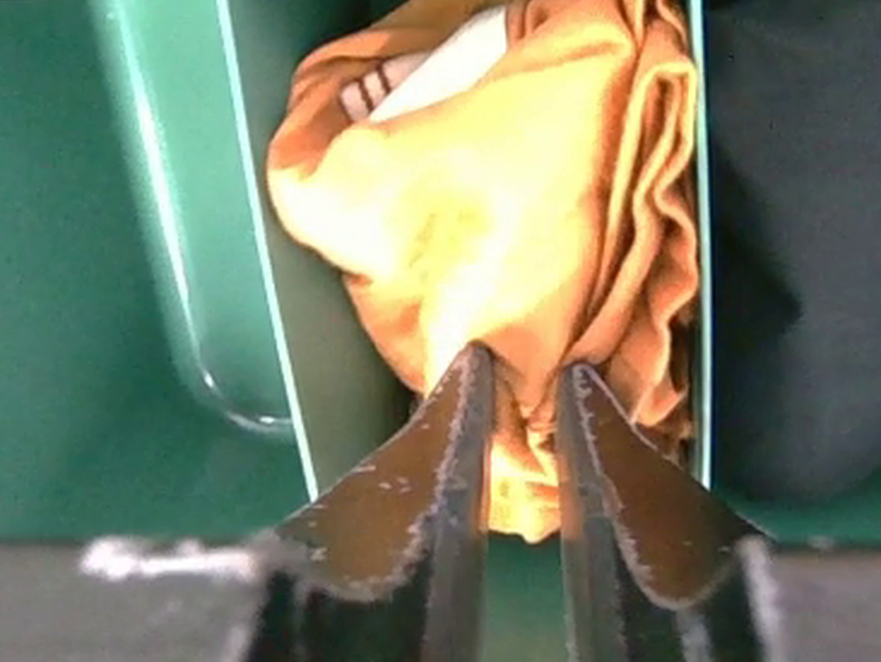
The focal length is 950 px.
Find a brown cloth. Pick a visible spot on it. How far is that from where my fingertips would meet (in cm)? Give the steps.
Where the fingertips would meet: at (523, 379), depth ≈ 14.9 cm
Brown cloth: at (516, 215), depth ≈ 12.5 cm
Ahead = object depth - fingertip depth = 12.5 - 14.9 = -2.4 cm
Right of the fingertips ≈ -0.1 cm
Down from the fingertips ≈ -2.5 cm
Straight-line distance = √(ahead² + right² + down²) = √((-2.4)² + (-0.1)² + (-2.5)²) = 3.5 cm
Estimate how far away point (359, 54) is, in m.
0.14
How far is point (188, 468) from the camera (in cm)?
19.7
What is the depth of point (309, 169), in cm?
13.1
